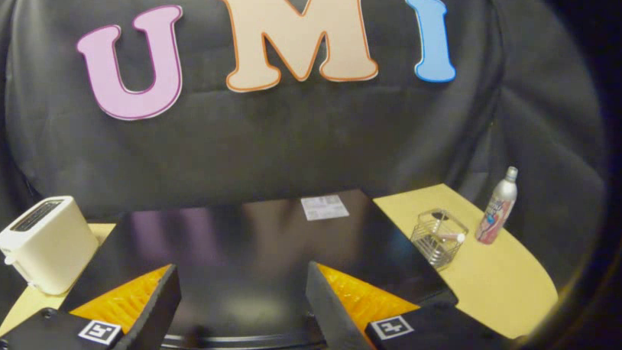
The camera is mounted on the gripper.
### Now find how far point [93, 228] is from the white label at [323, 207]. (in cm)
Around 65.9 centimetres.

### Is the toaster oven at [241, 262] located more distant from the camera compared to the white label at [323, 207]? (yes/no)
No.

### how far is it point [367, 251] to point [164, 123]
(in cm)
Around 50.8 centimetres.

